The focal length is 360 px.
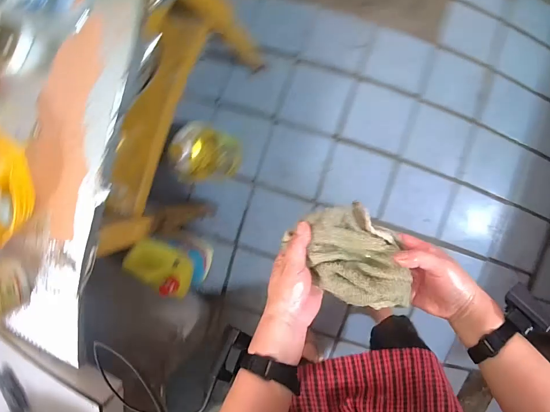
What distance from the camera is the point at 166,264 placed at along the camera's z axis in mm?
967

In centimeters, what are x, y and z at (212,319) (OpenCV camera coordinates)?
(-23.2, 39.3, 120.7)

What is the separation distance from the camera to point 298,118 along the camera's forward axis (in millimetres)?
1149

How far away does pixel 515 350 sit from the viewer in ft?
0.984

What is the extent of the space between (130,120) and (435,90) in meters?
0.933

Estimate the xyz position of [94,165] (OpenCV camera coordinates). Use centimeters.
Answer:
(-25.7, -6.1, 45.3)

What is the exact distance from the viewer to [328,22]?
1102 millimetres

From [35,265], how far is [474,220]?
4.051ft

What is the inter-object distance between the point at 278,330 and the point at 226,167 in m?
0.775

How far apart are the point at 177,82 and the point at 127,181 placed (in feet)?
0.670

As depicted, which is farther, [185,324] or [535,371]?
[185,324]

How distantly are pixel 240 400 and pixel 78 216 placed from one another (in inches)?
13.27

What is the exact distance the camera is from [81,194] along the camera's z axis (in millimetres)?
460

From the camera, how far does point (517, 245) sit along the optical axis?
104.5 centimetres

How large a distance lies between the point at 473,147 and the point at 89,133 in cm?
109.4

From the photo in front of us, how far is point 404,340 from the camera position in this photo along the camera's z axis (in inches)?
30.30

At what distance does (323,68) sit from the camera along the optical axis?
1.118 meters

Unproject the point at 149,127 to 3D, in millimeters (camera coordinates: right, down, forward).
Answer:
(-240, -148, 629)

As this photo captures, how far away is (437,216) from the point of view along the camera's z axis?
1.079 meters
